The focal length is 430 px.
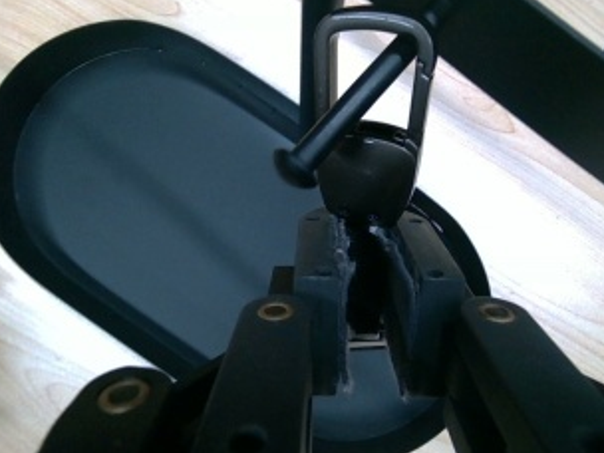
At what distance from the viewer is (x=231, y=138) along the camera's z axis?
25.9 centimetres

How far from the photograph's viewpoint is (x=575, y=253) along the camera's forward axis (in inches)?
10.26

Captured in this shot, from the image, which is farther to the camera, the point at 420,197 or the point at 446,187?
the point at 446,187

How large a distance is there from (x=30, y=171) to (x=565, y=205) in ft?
1.060

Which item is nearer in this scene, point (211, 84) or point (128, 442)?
point (128, 442)

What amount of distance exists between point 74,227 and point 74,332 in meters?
0.060

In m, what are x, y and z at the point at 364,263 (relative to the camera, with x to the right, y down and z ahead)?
(0.014, 0.008, 0.096)

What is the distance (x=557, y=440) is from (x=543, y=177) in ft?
0.848

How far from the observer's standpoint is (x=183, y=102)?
0.260 m

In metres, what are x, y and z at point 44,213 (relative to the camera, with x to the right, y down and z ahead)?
(-0.147, -0.007, 0.255)

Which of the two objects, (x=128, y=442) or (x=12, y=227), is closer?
(x=128, y=442)

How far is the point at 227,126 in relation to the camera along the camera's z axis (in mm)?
260

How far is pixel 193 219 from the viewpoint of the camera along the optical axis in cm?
25.6

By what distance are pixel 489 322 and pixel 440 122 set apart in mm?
222

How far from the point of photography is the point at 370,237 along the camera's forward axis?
9.7cm

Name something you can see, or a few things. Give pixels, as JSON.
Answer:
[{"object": "grey metal carabiner clip", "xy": [370, 173]}]

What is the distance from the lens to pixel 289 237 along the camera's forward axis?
0.838 feet

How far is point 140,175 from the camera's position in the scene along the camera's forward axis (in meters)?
0.257
